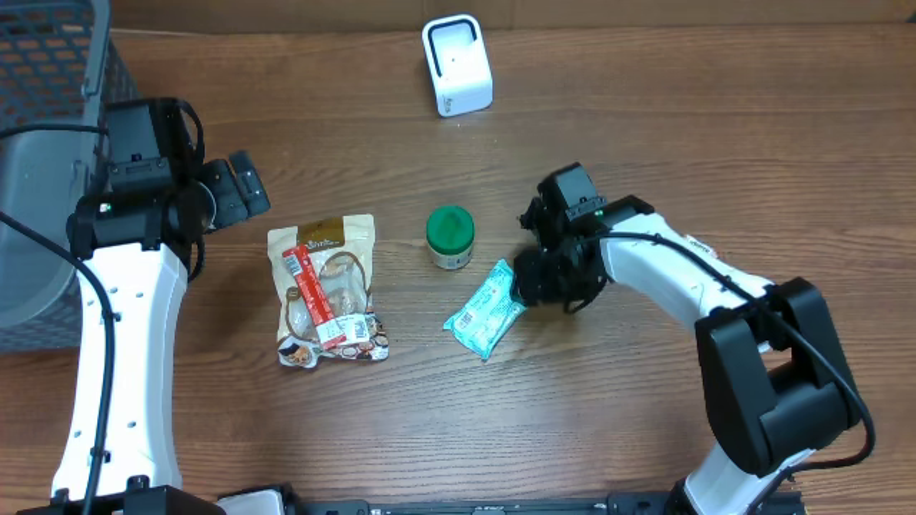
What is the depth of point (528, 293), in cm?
81.0
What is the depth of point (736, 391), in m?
0.462
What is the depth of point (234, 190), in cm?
67.2
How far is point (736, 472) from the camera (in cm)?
56.3
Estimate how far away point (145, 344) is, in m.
0.441
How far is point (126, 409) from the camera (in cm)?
41.6
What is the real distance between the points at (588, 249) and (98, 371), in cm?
44.7
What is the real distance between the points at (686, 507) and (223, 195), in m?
0.589
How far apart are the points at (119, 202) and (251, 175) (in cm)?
20.8
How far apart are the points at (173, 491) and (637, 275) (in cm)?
41.9
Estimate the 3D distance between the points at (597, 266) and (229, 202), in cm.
38.4
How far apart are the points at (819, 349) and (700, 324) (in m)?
0.086
